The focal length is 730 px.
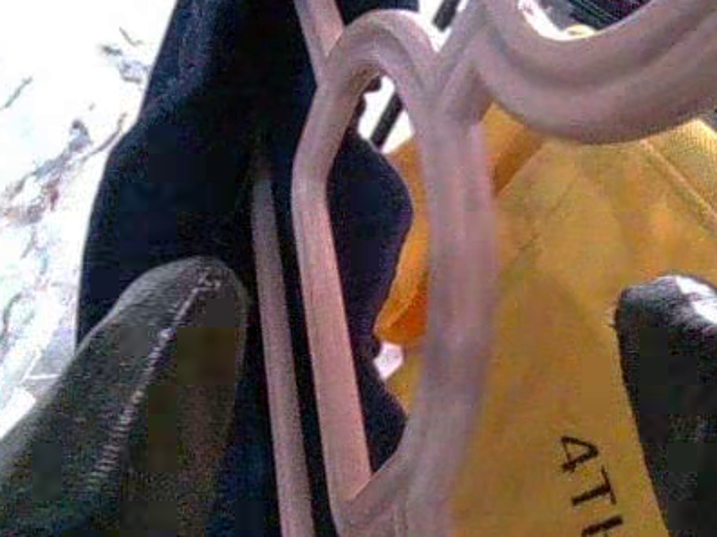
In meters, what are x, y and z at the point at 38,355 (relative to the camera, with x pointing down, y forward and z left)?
(0.102, 0.893, 0.371)

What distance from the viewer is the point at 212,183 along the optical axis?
0.192m

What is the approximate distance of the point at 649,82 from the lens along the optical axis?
0.235 feet

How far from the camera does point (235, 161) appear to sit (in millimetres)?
189

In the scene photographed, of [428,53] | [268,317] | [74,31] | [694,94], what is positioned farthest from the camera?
[74,31]

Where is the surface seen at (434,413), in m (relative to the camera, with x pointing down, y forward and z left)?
(0.021, 0.105, -0.011)

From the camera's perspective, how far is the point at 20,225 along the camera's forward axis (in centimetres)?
98.3

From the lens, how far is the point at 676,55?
70mm

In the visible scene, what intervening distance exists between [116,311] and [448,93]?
51 millimetres

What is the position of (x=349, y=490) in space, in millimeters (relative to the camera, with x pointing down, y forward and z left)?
(41, 137, 2)

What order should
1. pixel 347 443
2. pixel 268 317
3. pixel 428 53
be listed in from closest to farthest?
pixel 428 53 < pixel 347 443 < pixel 268 317

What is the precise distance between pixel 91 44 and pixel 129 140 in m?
1.104

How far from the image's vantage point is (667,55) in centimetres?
7.0

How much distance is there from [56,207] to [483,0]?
3.307ft

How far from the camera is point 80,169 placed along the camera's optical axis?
1.054 m

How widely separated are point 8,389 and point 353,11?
2.697 feet

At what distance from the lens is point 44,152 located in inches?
41.49

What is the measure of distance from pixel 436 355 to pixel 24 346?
0.889 metres

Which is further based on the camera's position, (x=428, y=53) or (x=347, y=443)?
(x=347, y=443)

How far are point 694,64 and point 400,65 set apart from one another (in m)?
0.057

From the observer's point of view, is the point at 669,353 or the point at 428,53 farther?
the point at 428,53

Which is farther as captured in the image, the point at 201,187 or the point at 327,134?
the point at 201,187

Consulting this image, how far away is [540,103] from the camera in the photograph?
8.0 cm
